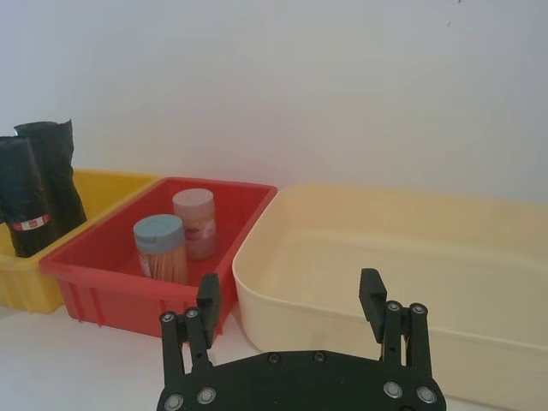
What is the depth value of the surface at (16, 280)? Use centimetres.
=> 32.2 cm
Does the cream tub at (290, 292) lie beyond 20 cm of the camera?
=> yes
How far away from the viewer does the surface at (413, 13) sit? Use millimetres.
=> 395 mm
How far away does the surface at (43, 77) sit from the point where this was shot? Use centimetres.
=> 55.3 cm
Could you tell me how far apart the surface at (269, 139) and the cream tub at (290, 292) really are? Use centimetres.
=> 24.0 cm
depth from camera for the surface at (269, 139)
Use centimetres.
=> 51.3 cm
